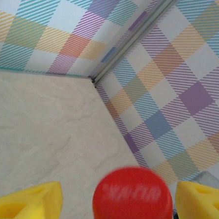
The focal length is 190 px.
fingertips to the red cap near (133, 202) under 40 mm?
Answer:
Yep.
